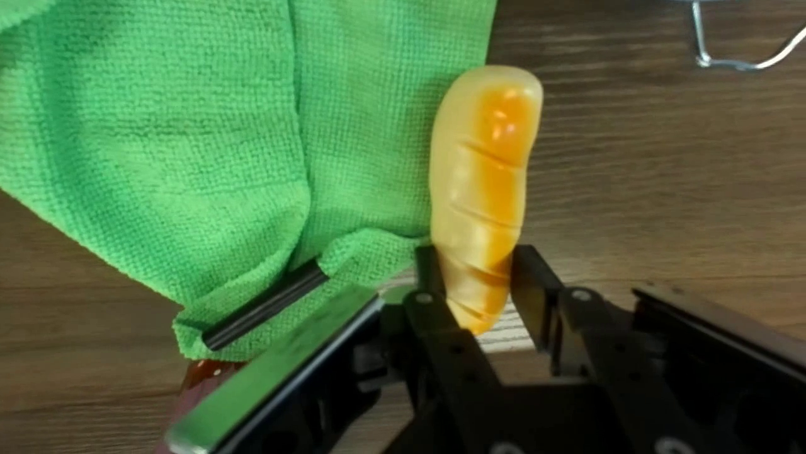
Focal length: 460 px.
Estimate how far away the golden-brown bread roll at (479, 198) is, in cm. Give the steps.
True size ≈ 3.1 cm
Edges: (429, 190), (524, 206)
Size in pixels = sqrt((524 - 429)^2 + (206 - 190)^2) = 96 px
Distance from the camera = focal length * true size / size in pixels = 460 * 3.1 / 96 = 14.9 cm
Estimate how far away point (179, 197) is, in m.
0.159
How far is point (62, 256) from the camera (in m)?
0.180
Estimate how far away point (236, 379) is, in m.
0.095
